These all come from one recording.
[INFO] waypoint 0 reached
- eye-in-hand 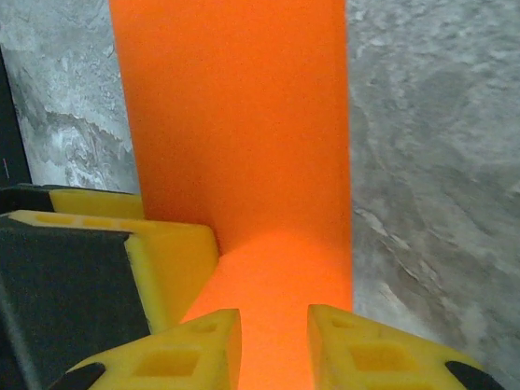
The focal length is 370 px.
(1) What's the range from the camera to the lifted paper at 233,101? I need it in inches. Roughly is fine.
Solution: 5 inches
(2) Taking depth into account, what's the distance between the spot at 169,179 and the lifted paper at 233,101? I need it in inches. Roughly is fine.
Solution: 2 inches
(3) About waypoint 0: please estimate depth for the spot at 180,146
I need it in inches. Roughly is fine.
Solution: 5 inches
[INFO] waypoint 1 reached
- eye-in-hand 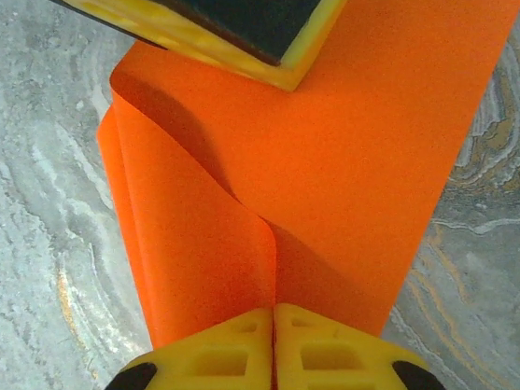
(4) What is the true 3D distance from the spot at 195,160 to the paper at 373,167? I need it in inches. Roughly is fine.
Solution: 2 inches
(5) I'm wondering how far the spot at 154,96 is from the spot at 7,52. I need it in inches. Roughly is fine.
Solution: 2 inches
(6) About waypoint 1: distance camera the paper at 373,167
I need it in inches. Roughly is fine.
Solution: 4 inches
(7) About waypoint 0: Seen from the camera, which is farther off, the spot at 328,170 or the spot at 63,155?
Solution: the spot at 63,155
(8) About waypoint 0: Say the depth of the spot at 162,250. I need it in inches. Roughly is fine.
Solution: 4 inches
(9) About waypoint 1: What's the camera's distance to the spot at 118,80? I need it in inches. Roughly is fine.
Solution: 4 inches
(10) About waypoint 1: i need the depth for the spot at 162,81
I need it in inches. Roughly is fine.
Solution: 4 inches
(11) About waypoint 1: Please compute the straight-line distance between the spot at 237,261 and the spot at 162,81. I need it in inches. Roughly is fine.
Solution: 2 inches
